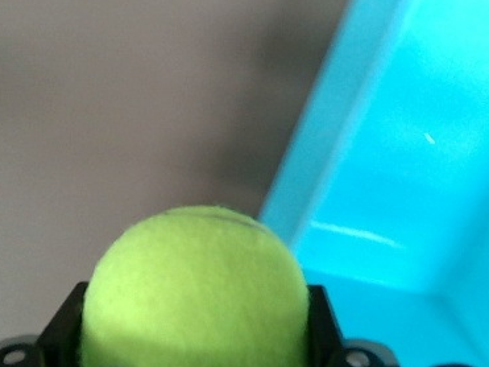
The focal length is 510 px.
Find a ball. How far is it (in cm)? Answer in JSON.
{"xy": [195, 312], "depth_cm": 12.2}
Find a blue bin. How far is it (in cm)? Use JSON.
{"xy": [473, 145], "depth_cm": 44.2}
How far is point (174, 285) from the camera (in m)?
0.125
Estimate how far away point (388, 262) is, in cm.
48.0
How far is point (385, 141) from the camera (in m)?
0.430
